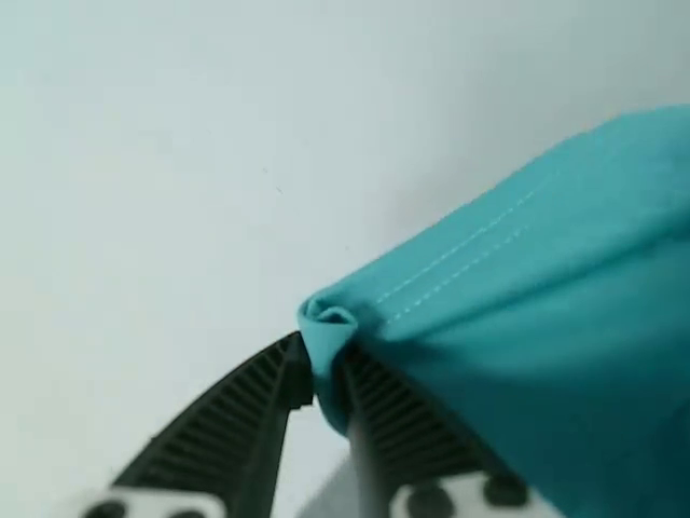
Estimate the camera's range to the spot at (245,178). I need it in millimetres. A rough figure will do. 233
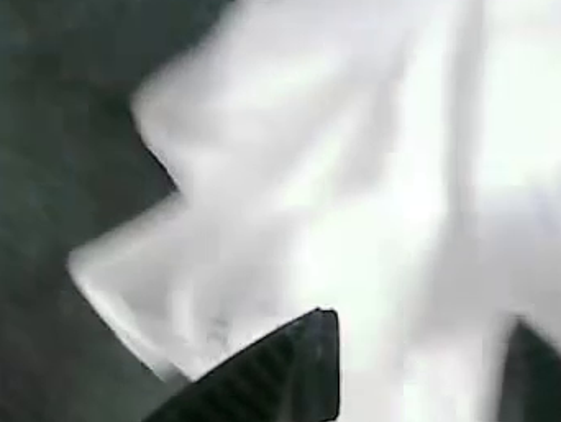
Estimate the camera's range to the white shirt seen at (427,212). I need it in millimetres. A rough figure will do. 217
